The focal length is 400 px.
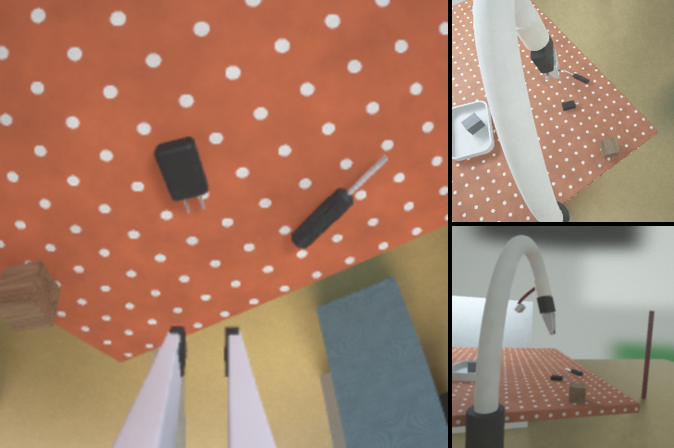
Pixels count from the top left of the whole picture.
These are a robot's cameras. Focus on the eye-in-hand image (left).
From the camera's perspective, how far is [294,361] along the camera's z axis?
224.0cm

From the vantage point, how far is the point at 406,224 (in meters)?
0.37

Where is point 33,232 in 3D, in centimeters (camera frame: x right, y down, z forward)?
(-17.8, 0.2, 34.7)

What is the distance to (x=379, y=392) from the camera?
143.2cm

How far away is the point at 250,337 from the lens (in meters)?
2.03

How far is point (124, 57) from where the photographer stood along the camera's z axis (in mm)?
252

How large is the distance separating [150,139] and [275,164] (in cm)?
10.0

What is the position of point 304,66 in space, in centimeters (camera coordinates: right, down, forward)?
(5.5, -11.2, 26.3)

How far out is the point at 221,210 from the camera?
34.7cm

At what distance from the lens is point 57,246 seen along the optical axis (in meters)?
0.36

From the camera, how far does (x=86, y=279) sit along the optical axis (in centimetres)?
39.5

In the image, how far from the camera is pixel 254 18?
24.0 cm

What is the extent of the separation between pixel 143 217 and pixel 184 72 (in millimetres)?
137

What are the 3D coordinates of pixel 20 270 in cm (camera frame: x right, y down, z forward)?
(-20.4, 4.0, 36.5)
